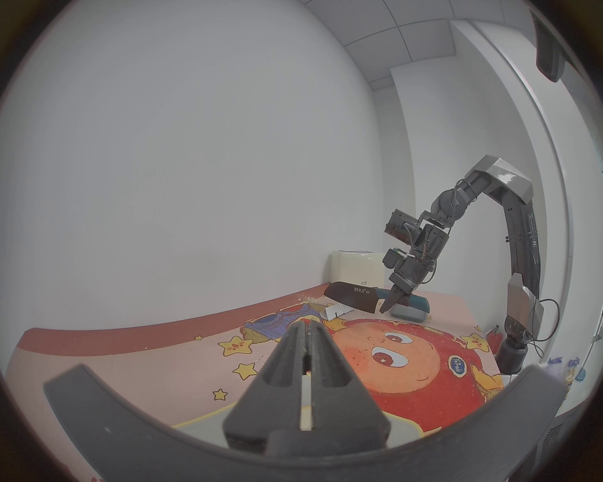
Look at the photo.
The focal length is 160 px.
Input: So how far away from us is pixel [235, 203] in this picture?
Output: 42.5 centimetres
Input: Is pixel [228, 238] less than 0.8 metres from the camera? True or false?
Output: True
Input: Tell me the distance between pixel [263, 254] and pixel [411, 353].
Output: 45.4 centimetres
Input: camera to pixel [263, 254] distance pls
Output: 49.7 centimetres
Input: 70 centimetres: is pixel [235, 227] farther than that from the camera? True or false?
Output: False
